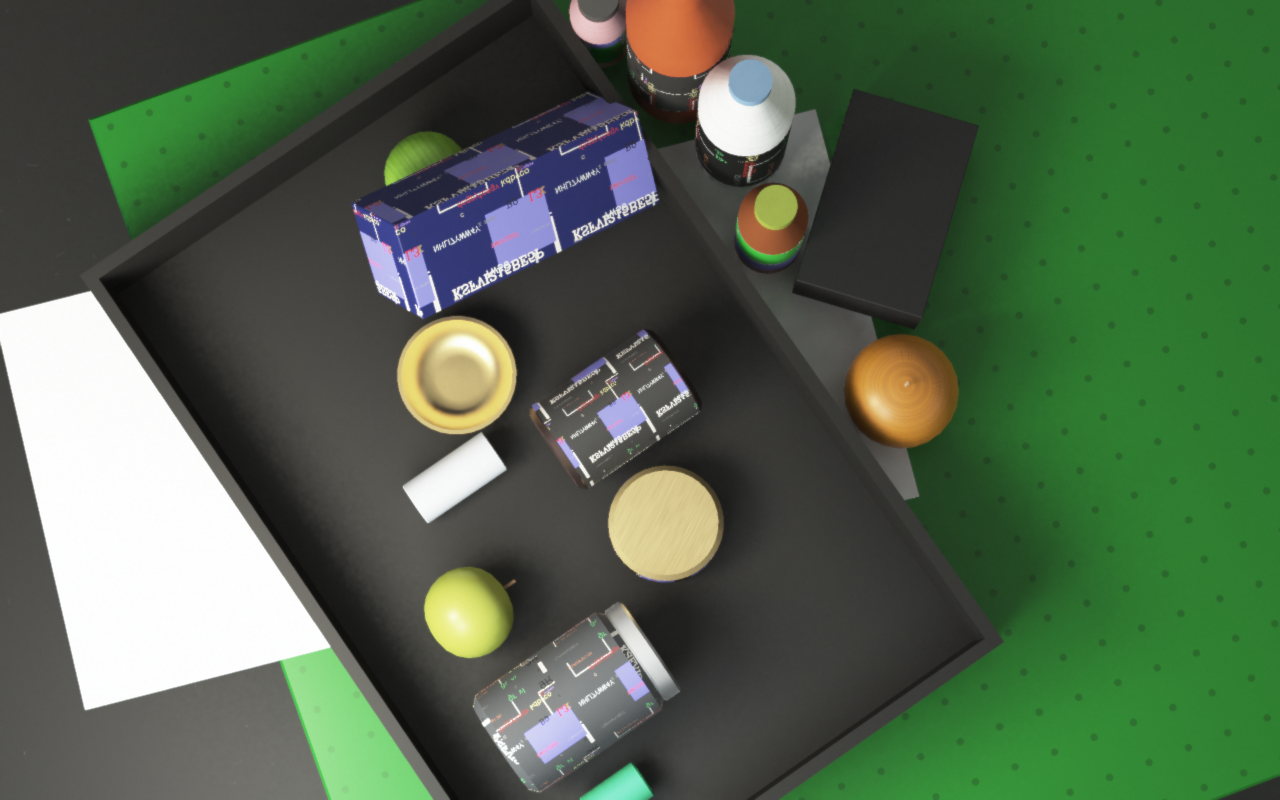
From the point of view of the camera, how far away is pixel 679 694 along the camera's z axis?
1.98m

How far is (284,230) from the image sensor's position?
202.4 cm

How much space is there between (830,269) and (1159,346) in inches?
10.42

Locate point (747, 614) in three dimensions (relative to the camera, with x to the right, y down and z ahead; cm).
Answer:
(8.0, 16.0, 198.9)

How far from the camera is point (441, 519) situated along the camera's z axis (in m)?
2.00

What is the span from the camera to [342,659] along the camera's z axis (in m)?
1.91

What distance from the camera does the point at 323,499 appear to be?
6.561 feet

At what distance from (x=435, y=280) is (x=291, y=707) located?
849 mm

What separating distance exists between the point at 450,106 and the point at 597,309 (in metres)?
0.19

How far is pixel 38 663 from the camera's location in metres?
2.62

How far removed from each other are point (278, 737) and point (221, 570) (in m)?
0.65

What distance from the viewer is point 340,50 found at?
2.04 m

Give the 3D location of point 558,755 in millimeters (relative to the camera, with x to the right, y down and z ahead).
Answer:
(-58, 253, 1901)

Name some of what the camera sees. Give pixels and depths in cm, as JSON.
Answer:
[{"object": "jar", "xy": [575, 697], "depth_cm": 189.6}, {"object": "bottle", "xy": [770, 227], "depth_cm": 188.8}]

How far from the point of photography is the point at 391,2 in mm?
2701
